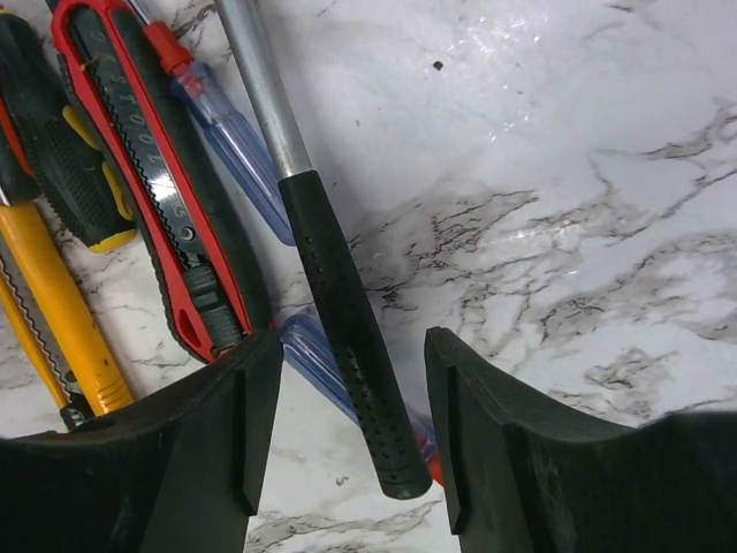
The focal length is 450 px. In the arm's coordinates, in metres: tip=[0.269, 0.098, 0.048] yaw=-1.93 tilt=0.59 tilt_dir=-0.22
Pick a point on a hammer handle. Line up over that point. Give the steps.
Hammer handle: at (340, 334)
Spot straight below the gripper: (356, 329)
Offset right in the image ≈ -0.006 m
Offset up in the image ≈ -0.002 m
Image right, in the arm's axes = (cos(yaw), sin(yaw)) = (cos(-1.93), sin(-1.93)) = (-0.352, -0.936)
Image up, in the arm's axes = (-sin(yaw), cos(yaw)) = (0.936, -0.352)
Move = offset right × image right + offset up × image up = -0.006 × (-0.352, -0.936) + (-0.002) × (0.936, -0.352) = (0.000, 0.006) m
Goal = tip + move = (0.269, 0.098) + (0.000, 0.006) = (0.269, 0.104) m
Length of the move = √(0.000² + 0.006²) = 0.006 m
Already lined up (within 0.02 m)? 0.006 < 0.02, so yes
